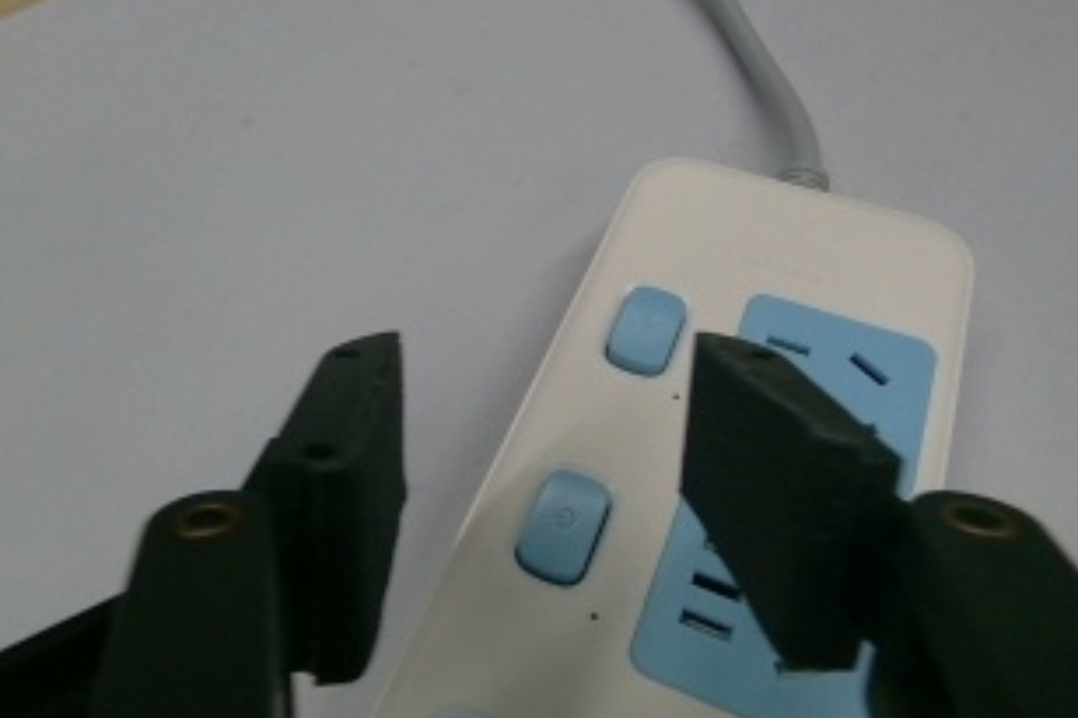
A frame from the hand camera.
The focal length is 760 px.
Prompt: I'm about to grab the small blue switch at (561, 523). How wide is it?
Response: 12mm

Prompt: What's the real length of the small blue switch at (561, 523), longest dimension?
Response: 19mm

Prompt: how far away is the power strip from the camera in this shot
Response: 109mm

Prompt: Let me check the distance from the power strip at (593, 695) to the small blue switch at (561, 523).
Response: 27mm

